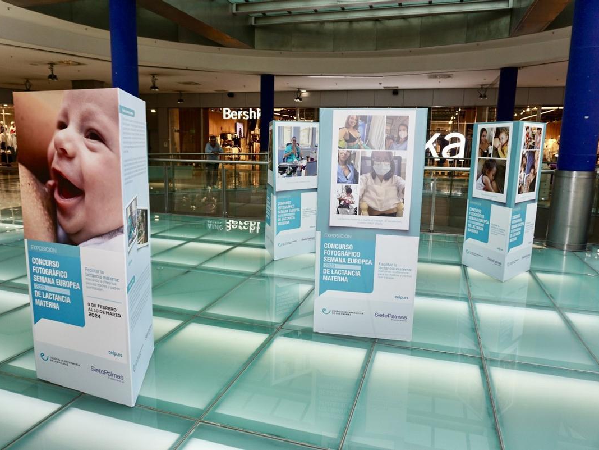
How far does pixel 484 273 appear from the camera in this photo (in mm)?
6120

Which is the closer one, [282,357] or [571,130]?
[282,357]

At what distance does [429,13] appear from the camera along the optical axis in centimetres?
1234

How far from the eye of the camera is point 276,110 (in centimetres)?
2421

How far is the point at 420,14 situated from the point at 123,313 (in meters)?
12.3

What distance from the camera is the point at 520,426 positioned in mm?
2880

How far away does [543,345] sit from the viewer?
4.04 meters

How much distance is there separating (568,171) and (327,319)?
558cm

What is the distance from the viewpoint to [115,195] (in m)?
2.64

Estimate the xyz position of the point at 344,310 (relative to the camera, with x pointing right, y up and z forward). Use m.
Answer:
(0.39, -0.75, 4.09)

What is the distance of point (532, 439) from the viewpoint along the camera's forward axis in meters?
2.77

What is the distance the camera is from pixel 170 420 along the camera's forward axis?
111 inches

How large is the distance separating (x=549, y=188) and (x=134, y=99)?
8269 mm

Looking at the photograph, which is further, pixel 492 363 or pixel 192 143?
pixel 192 143

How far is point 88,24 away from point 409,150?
11.3m

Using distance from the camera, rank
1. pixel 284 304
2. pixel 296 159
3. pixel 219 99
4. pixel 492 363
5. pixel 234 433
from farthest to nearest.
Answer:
pixel 219 99 → pixel 296 159 → pixel 284 304 → pixel 492 363 → pixel 234 433

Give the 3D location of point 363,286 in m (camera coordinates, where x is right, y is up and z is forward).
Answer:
(0.55, -0.53, 4.02)

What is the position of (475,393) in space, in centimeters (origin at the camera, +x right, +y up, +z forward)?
(122, -116, 324)

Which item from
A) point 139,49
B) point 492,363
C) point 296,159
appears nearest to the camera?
point 492,363

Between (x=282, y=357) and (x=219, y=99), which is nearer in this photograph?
(x=282, y=357)

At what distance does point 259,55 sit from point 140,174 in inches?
537

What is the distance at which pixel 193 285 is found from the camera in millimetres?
5391

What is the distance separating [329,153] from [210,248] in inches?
152
